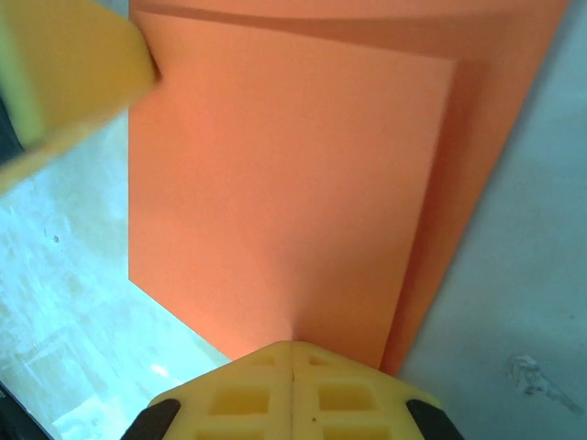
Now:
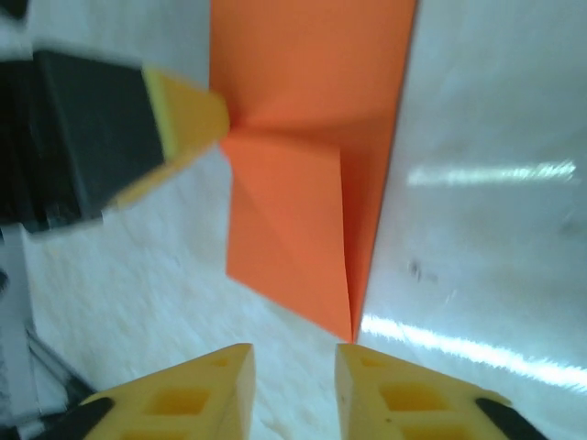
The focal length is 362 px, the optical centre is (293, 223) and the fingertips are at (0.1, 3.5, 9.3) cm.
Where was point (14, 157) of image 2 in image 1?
out of view
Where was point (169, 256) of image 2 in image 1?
[47, 232]
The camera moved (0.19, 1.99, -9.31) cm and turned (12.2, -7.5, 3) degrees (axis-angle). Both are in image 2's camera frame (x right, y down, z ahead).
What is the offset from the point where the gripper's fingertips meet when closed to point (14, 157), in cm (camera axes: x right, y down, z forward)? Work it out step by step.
Match in image 1: out of view, so can't triangulate
Estimated depth ≈ 11.7 cm
Right of the camera ≈ -9.2 cm
Down from the camera ≈ -2.2 cm
From the fingertips = (right, down, depth) − fingertips = (-9.2, -2.2, 11.7) − (0.1, 3.5, 9.3) = (-9.3, -5.7, 2.4) cm
Between the fingers? no
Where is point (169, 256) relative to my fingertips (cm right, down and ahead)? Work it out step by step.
Match in image 1: (47, 232)
Lens distortion: small
Without the rotation = (47, 232) rotated by (-12.2, 7.5, -3) degrees = (108, 318)
Parallax in y = 318 − 256 = 62 px
Pixels from centre = 318 − 223 = 95 px
Depth = (focal length × move down − pixels from centre × move ahead) / parallax = (362 × 1.99 − 95 × (-9.31)) / 62 = (720.38 − (-884.45)) / 62 = 1604.83 / 62 = 25.9 cm
Right of the camera = (x − centre x) × depth / focal length = (169 − 293) × 25.9 / 362 = -8.9 cm
Down from the camera = (y − centre y) × depth / focal length = (256 − 223) × 25.9 / 362 = 2.4 cm
From the fingertips = (right, down, depth) − fingertips = (-8.9, 2.4, 25.9) − (0.1, 3.5, 9.3) = (-9.0, -1.1, 16.6) cm
Between the fingers? no
